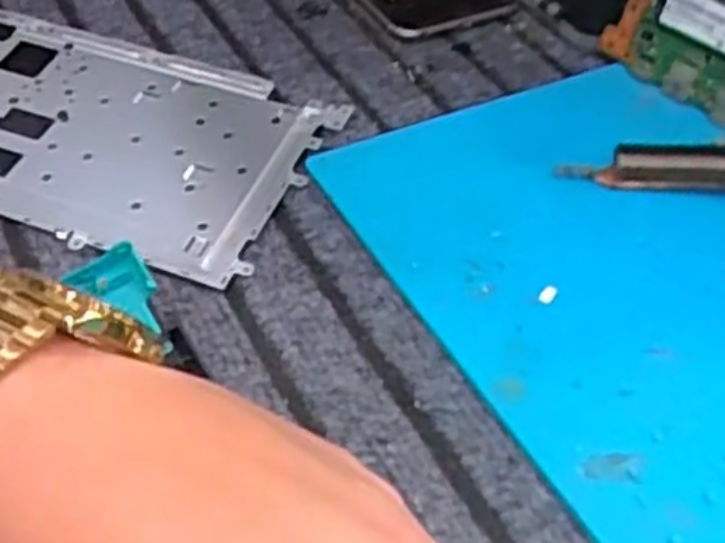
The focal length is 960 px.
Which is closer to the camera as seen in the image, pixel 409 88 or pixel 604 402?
pixel 604 402

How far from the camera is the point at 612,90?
479 mm

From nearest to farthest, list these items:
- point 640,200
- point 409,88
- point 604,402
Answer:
1. point 604,402
2. point 640,200
3. point 409,88

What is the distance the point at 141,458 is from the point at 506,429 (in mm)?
171

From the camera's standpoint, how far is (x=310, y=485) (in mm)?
214

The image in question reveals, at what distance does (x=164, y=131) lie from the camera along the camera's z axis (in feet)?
1.44

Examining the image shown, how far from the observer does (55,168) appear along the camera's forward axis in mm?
420

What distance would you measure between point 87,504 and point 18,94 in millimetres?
318

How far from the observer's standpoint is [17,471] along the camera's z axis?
0.640 ft

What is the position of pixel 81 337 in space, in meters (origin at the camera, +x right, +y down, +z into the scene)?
(-0.066, 0.016, 0.223)

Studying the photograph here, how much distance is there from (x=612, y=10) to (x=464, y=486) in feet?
0.90

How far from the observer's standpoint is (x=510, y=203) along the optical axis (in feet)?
1.35

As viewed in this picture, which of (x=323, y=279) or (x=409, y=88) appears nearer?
(x=323, y=279)

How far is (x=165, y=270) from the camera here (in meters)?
0.38

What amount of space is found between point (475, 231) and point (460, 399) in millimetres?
80

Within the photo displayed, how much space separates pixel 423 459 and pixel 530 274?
9.8cm

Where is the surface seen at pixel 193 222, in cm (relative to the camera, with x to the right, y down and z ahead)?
(-7.1, -2.0, 39.6)

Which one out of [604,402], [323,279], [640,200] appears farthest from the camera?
[640,200]

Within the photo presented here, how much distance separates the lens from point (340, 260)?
1.290 ft

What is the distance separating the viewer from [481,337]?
36.5cm

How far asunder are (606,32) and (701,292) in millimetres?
162

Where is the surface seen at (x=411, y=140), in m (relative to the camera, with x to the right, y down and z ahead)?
(0.022, -0.060, 0.443)
